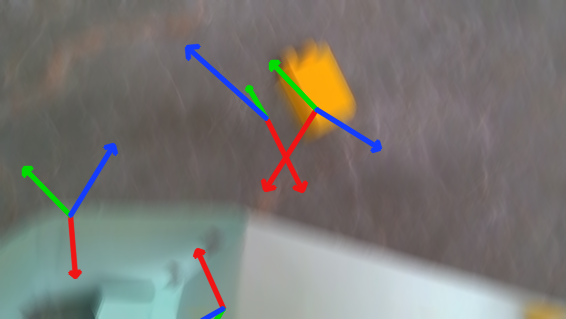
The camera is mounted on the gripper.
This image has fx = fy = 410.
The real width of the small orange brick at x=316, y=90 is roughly 35mm.
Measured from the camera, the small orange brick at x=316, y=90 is 230mm away.
